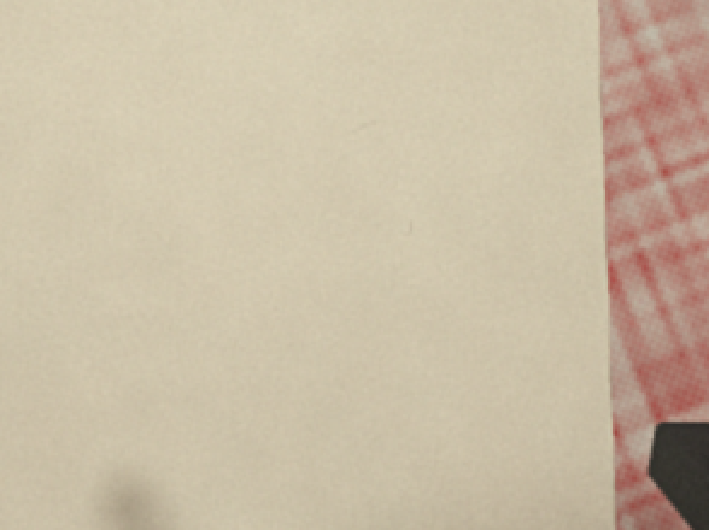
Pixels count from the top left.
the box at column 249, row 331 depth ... 0.157 m
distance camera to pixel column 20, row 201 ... 0.149 m
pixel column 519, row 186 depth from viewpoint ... 0.167 m
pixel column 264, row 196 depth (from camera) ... 0.158 m
